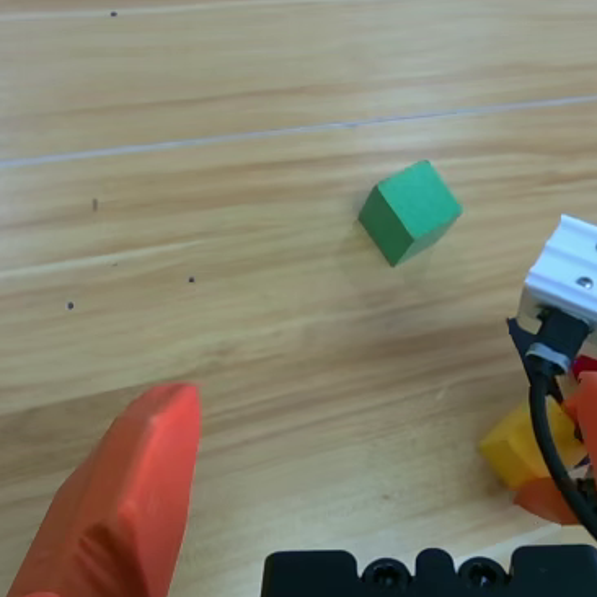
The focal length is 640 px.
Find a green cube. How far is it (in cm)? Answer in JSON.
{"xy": [408, 212], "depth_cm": 37.2}
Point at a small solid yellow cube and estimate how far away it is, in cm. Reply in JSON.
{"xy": [509, 449], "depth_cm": 35.4}
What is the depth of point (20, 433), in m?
0.327
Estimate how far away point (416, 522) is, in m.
0.366
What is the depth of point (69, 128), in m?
0.377
